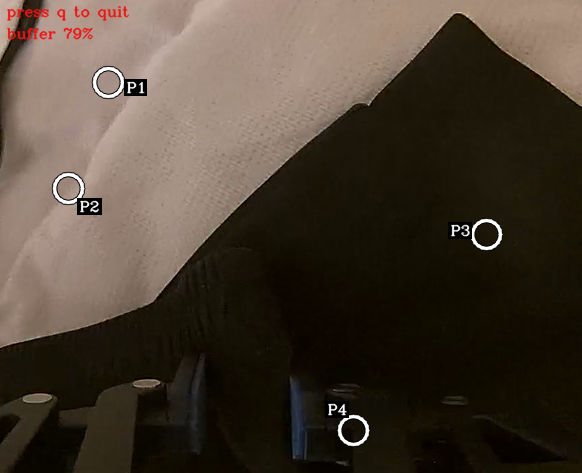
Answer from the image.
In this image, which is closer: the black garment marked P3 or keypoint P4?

Keypoint P4.

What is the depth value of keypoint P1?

~24.9 cm.

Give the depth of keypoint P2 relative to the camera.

~24.3 cm.

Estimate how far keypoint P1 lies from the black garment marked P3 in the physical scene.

~20.5 cm.

